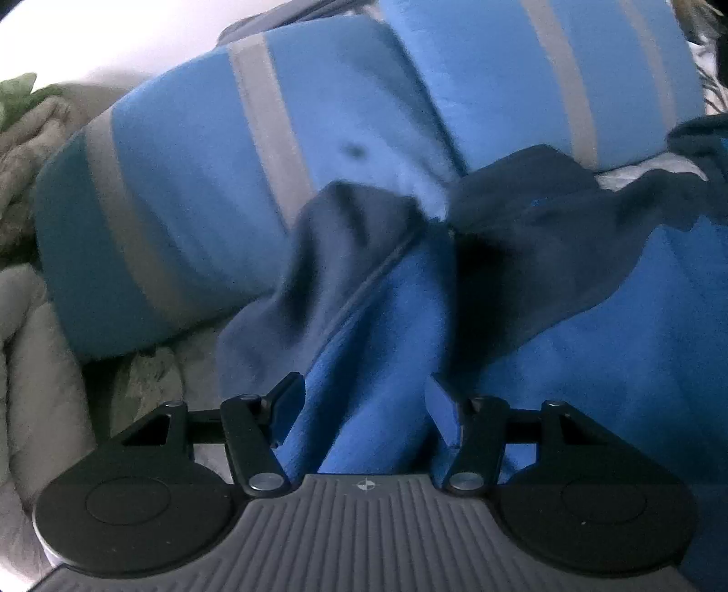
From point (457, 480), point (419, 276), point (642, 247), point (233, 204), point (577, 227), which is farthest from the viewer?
point (233, 204)

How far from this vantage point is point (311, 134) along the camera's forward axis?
33.2 cm

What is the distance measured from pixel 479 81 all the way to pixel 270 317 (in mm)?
358

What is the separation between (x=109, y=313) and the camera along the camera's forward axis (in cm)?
35.1

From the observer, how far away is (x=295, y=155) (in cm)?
33.9

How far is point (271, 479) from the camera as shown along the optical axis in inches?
2.39

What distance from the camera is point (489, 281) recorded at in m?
0.280

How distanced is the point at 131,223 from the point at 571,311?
0.473 meters

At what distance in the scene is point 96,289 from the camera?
0.334 metres

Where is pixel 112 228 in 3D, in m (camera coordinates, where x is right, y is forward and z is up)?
(-0.313, 0.321, 0.095)

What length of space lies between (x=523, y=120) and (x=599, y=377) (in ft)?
1.048

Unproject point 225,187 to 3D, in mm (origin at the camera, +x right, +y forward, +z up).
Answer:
(-158, 338, 132)

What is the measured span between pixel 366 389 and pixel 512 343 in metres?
0.124

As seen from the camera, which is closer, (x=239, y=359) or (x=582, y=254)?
(x=239, y=359)

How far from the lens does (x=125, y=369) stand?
377 mm

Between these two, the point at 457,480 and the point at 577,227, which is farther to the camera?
the point at 577,227

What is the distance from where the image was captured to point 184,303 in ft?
1.267

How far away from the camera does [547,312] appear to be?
0.252 metres

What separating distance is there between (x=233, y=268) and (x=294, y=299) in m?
0.213

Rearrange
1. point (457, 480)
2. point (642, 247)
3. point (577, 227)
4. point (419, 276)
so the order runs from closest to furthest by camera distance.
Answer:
1. point (457, 480)
2. point (419, 276)
3. point (642, 247)
4. point (577, 227)

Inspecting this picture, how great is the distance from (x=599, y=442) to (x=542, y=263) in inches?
9.88

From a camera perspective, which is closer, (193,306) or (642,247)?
(642,247)

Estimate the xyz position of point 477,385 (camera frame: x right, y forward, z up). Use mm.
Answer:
(79, 229, -57)
